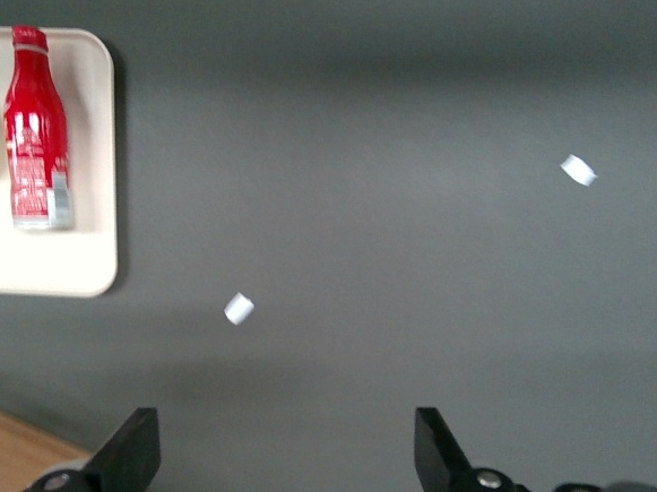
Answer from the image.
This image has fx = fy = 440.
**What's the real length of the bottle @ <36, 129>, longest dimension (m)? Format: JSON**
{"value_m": 0.187}

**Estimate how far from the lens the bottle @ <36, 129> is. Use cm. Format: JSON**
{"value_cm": 40.9}

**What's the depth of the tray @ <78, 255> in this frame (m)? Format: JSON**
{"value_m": 0.465}

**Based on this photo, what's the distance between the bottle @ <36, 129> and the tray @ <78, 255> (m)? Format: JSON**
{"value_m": 0.131}

